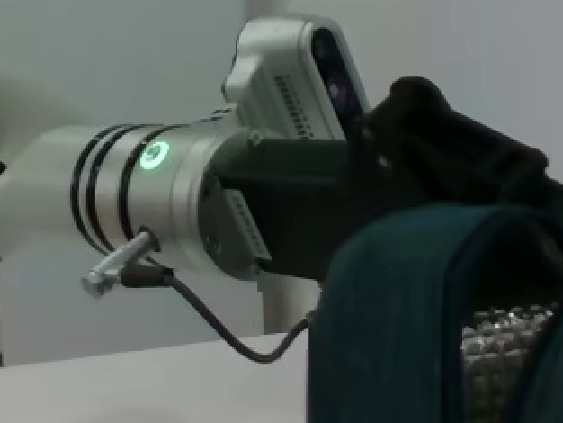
Give me the range from the camera to pixel 0,319. In centimetres, please. Roughly is fine.
Answer: 153 cm.
Along the viewing direction, how far away is pixel 420,153? In centimetres, please. Roughly is fine.
Answer: 34 cm.
Please estimate how far pixel 96,186 lies from pixel 420,153. In centimetres, please. Roughly is fine.
Answer: 16 cm.
For this image, determine the depth of pixel 402,159. In centimetres, please. Roughly is fine.
Answer: 34 cm.
pixel 281,188 further from lens than pixel 177,326
Answer: No.
Estimate the camera's range to pixel 96,186. In centimetres, please. Roughly is fine.
Answer: 45 cm.
